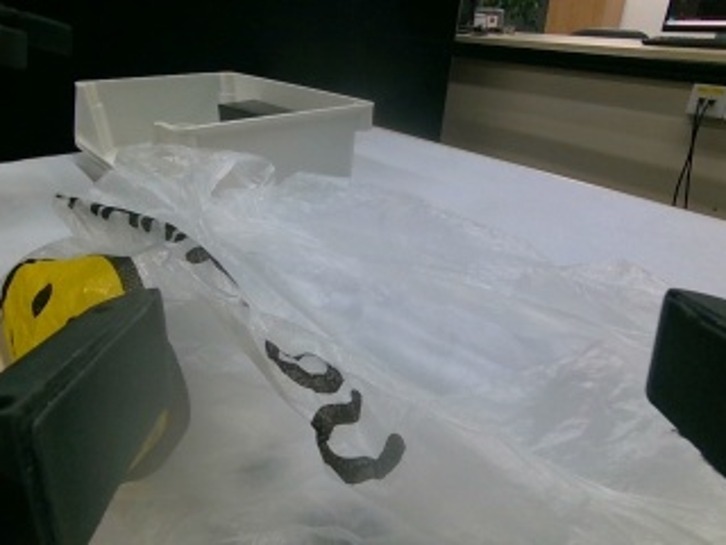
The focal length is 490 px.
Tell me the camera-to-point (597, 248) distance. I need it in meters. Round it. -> 0.37
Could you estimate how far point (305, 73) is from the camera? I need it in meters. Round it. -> 1.18
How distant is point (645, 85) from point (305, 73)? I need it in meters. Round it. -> 0.91
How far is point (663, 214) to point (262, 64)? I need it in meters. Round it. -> 0.94
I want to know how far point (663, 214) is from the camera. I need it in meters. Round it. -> 0.44
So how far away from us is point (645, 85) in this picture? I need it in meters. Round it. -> 1.32
